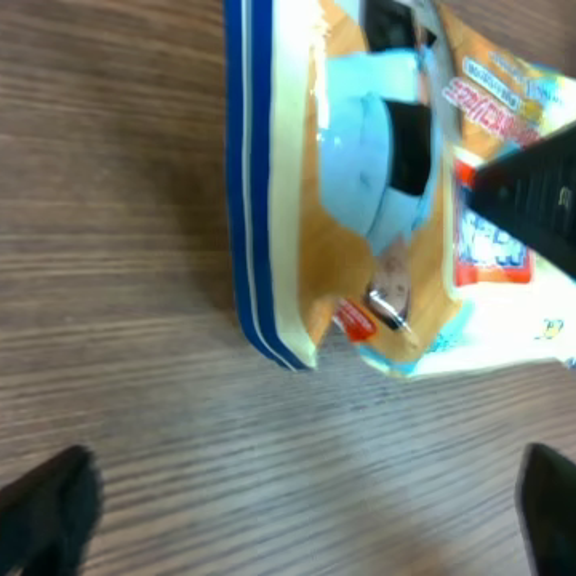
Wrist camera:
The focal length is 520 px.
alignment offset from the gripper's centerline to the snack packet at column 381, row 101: 19 mm right / 57 mm up
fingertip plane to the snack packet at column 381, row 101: 68 mm
